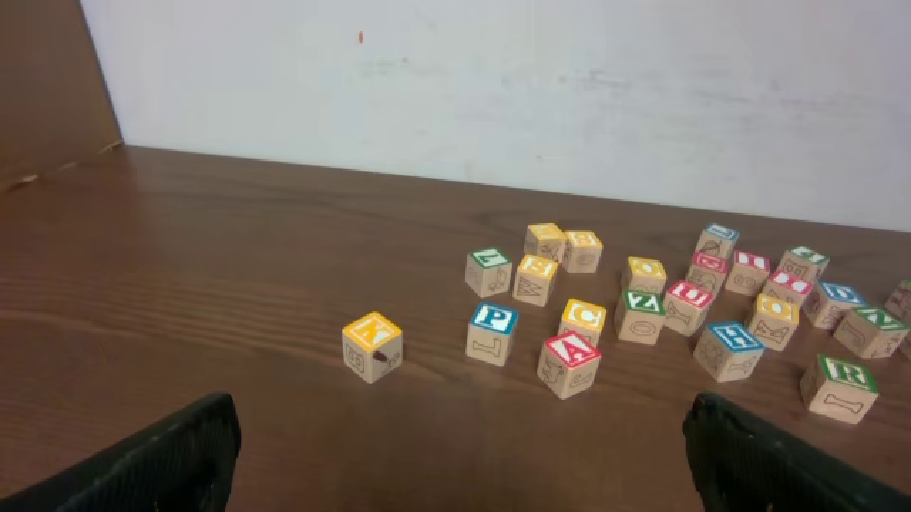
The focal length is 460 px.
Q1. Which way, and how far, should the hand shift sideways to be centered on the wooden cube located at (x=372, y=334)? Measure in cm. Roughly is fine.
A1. Roughly 6 cm left.

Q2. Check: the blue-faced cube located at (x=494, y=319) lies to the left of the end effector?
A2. no

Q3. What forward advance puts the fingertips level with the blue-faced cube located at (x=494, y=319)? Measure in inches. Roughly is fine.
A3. I'd say 8 in.

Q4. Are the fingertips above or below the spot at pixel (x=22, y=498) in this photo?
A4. In the photo, the fingertips are above the spot at pixel (x=22, y=498).

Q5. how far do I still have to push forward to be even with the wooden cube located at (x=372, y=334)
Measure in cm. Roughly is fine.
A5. Around 18 cm forward.

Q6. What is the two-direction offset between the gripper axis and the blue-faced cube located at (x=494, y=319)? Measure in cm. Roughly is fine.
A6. It's 3 cm right and 11 cm down in the gripper's frame.

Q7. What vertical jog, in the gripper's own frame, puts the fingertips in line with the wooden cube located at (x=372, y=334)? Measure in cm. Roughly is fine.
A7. The TCP, moving up or down in the gripper frame to center on the wooden cube located at (x=372, y=334), needs to go 11 cm down.

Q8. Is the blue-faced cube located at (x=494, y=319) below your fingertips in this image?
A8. No.

